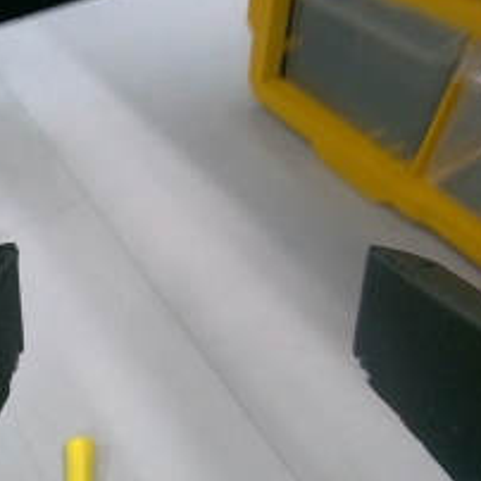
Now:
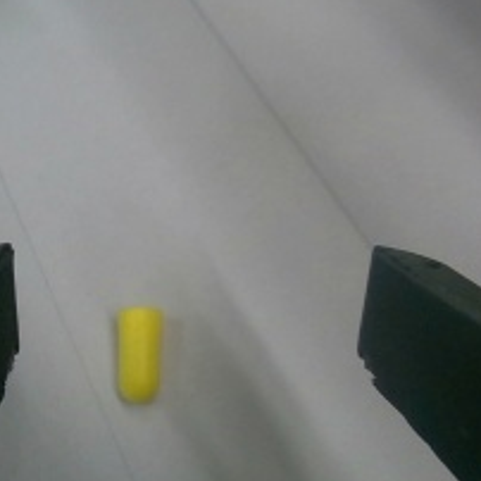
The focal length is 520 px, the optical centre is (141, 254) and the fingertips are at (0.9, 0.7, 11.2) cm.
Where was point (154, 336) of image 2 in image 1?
[89, 457]
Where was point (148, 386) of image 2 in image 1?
out of view
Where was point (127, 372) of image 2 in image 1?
out of view
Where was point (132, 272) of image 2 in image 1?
[75, 415]
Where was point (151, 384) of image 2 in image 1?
out of view
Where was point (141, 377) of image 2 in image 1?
out of view
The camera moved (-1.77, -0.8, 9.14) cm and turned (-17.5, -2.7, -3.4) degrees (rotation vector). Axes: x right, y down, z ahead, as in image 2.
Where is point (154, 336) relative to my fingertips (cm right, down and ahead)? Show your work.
In image 1: (89, 457)
Lens distortion: small
With the camera's turn undone = (89, 457) rotated by (17.5, 2.7, 3.4) degrees = (110, 286)
Shift in y = 286 − 336 = -50 px
Pixels from centre = 286 − 254 = 32 px
Depth = (focal length × move down − pixels from centre × move ahead) ÷ shift = (520 × (-0.8) − 32 × 9.14) ÷ (-50) = (-416 − 292.48) ÷ (-50) = -708.48 ÷ (-50) = 14.2 cm
Right of the camera = (x − centre x) × depth ÷ focal length = (154 − 141) × 14.2 ÷ 520 = 0.4 cm
Down from the camera = (y − centre y) × depth ÷ focal length = (336 − 254) × 14.2 ÷ 520 = 2.2 cm
From the fingertips = (right, down, depth) − fingertips = (0.4, 2.2, 14.2) − (0.9, 0.7, 11.2) = (-0.5, 1.5, 3.0) cm
Between the fingers? no
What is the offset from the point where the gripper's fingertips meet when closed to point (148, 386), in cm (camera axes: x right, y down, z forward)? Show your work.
In image 1: out of view, so can't triangulate
Depth ≈ 13.5 cm
Right of the camera = (x − centre x) × depth ÷ focal length = (148 − 141) × 13.5 ÷ 520 = 0.2 cm
Down from the camera = (y − centre y) × depth ÷ focal length = (386 − 254) × 13.5 ÷ 520 = 3.4 cm
From the fingertips = (right, down, depth) − fingertips = (0.2, 3.4, 13.5) − (0.9, 0.7, 11.2) = (-0.7, 2.7, 2.3) cm
Between the fingers? no
